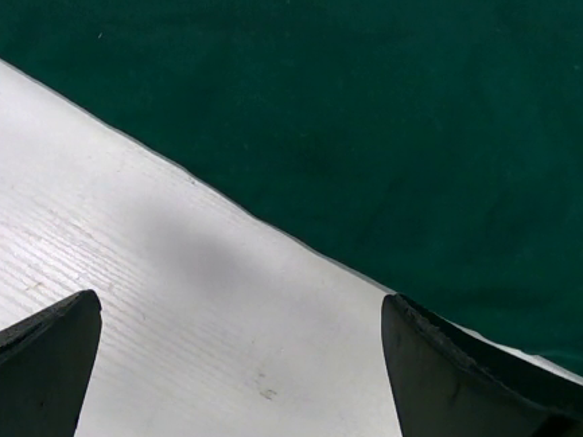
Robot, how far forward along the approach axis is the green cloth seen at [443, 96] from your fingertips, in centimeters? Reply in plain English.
Projected onto the approach axis, the distance from the fingertips to the green cloth seen at [443, 96] comes to 15.2 centimeters.

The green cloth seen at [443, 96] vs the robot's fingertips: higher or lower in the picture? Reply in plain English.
In the picture, the green cloth seen at [443, 96] appears higher than the robot's fingertips.

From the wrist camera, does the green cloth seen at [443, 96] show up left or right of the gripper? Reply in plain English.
In the photo, the green cloth seen at [443, 96] is found to the right of the gripper.

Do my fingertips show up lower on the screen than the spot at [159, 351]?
No.

